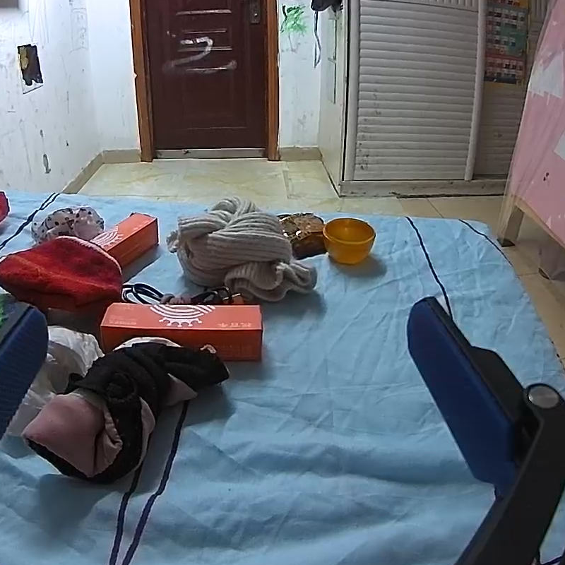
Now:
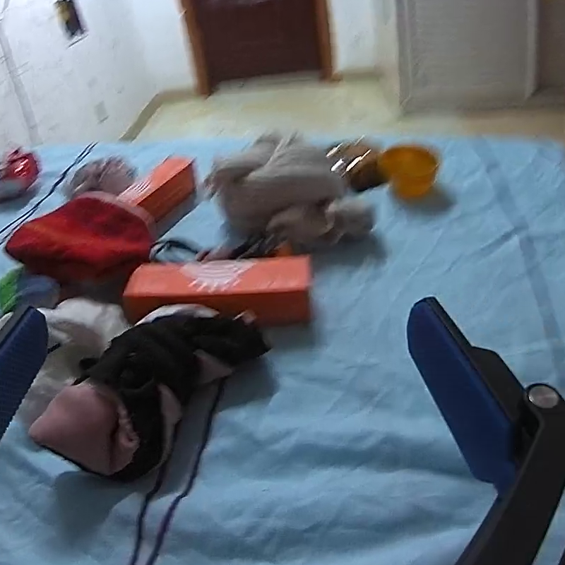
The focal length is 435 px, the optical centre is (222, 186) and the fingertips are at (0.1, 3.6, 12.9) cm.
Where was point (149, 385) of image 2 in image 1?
[132, 397]
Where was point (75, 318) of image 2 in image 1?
[58, 340]
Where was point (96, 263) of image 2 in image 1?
[77, 296]
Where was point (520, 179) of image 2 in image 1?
[447, 252]
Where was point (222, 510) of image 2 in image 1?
[193, 506]
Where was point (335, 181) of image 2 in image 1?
[286, 244]
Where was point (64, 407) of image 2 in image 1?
[57, 411]
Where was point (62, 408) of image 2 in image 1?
[55, 412]
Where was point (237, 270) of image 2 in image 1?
[199, 312]
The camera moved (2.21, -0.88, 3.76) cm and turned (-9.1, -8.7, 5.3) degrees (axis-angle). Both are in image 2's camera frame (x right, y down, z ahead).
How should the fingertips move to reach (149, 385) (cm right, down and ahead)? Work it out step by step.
In image 1: (132, 397)
Lens distortion: noticeable, but triangulation still works here
Corrected for the turn = (132, 397) rotated by (9.1, 8.7, -5.3) degrees = (218, 318)
Disparity in x = 218 - 149 = 69 px
Pixels from centre = 218 - 222 = -4 px
Depth = (focal length * move right - pixels from centre * move ahead) / disparity = (435 * 2.21 - (-4) * 3.76) / 69 = (961.35 - (-15.04)) / 69 = 976.39 / 69 = 14.2 cm
Right of the camera ≈ -2.6 cm
Down from the camera ≈ 7.0 cm
From the fingertips = (right, down, depth) - fingertips = (-2.6, 7.0, 14.2) - (0.1, 3.6, 12.9) = (-2.7, 3.4, 1.3) cm
Between the fingers? no
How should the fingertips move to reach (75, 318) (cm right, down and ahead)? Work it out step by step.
In image 1: (58, 340)
Lens distortion: noticeable, but triangulation still works here
Corrected for the turn = (58, 340) rotated by (9.1, 8.7, -5.3) degrees = (146, 271)
Disparity in x = 146 - 75 = 71 px
Pixels from centre = 146 - 222 = -76 px
Depth = (focal length * move right - pixels from centre * move ahead) / disparity = (435 * 2.21 - (-76) * 3.76) / 71 = (961.35 - (-285.76)) / 71 = 1247.11 / 71 = 17.6 cm
Right of the camera ≈ -6.4 cm
Down from the camera ≈ 5.8 cm
From the fingertips = (right, down, depth) - fingertips = (-6.4, 5.8, 17.6) - (0.1, 3.6, 12.9) = (-6.5, 2.2, 4.7) cm
Between the fingers? no
